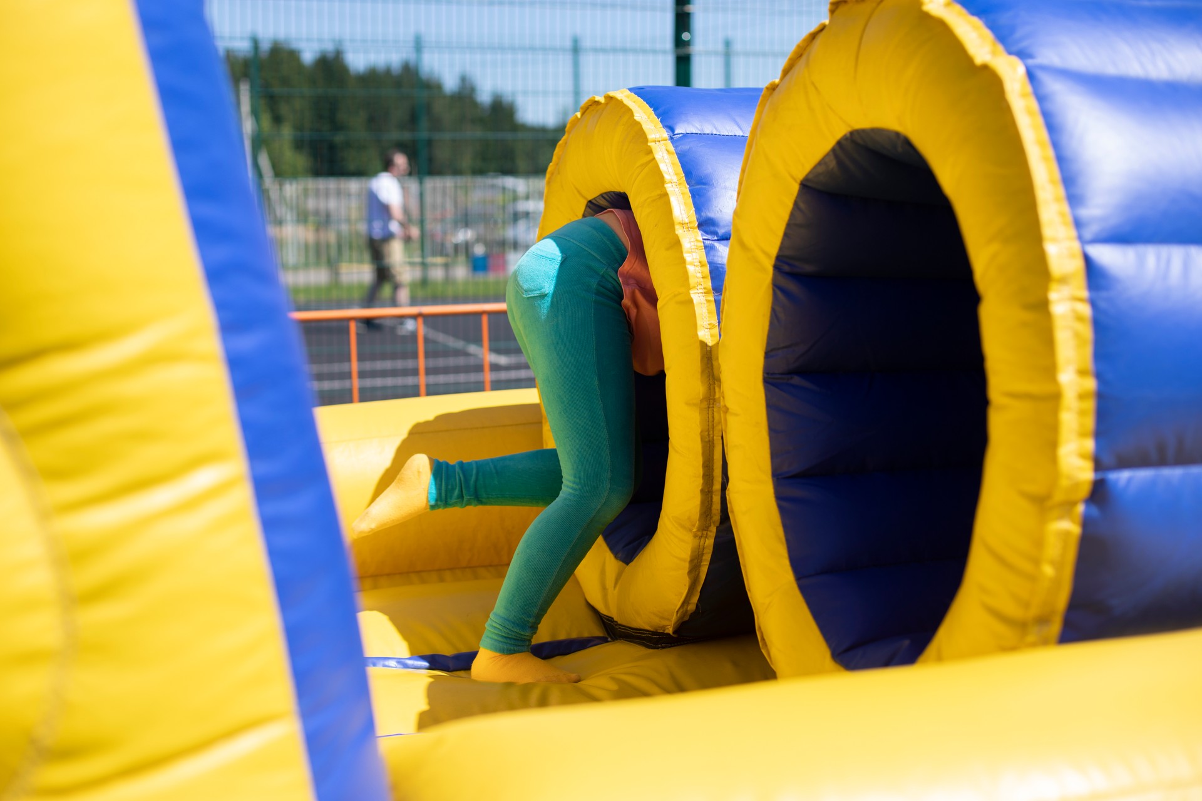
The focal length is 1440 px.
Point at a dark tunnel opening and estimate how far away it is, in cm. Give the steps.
Pixel: (874, 398)
Edge pixels: (869, 129), (879, 662)
Apparent size = sqrt((879 - 869)^2 + (662 - 129)^2) = 533 px
Physical size: about 89.0 cm
Depth = focal length * physical size / apparent size = 1440 * 89.0 / 533 = 240.5 cm
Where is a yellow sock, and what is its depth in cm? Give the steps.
Pixel: (398, 499)
Edge pixels: (352, 538), (429, 467)
Apparent size = sqrt((429 - 352)^2 + (538 - 467)^2) = 105 px
Physical size: about 20.7 cm
Depth = focal length * physical size / apparent size = 1440 * 20.7 / 105 = 283.9 cm
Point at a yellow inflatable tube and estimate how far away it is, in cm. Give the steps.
Pixel: (688, 279)
Edge pixels: (659, 87), (668, 639)
Apparent size = sqrt((668 - 659)^2 + (639 - 87)^2) = 552 px
Physical size: about 102.3 cm
Depth = focal length * physical size / apparent size = 1440 * 102.3 / 552 = 266.9 cm
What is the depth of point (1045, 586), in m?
1.848
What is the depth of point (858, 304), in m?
2.427
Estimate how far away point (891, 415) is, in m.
2.456
